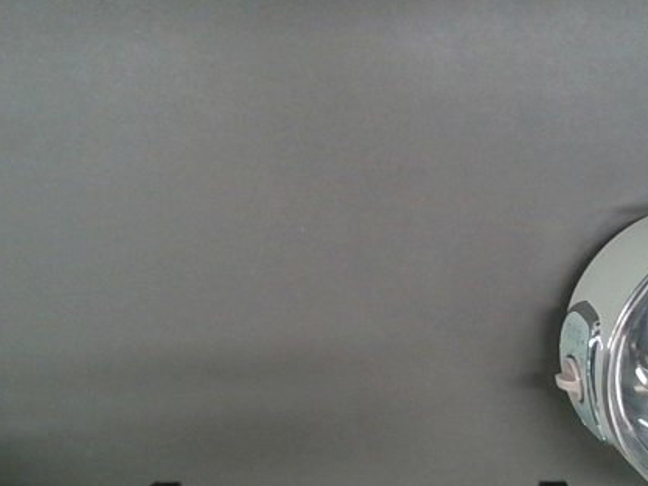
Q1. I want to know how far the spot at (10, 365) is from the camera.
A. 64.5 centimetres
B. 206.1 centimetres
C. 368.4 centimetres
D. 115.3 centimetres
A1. A

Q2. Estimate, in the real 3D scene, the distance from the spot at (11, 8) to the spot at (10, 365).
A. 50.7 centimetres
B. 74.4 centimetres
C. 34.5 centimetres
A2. C

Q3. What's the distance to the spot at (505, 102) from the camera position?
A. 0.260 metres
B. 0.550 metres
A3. B

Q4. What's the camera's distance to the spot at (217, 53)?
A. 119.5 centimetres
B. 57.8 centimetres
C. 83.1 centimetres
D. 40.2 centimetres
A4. B

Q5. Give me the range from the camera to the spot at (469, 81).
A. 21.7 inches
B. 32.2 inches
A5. A

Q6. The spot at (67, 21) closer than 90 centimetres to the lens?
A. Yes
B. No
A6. A

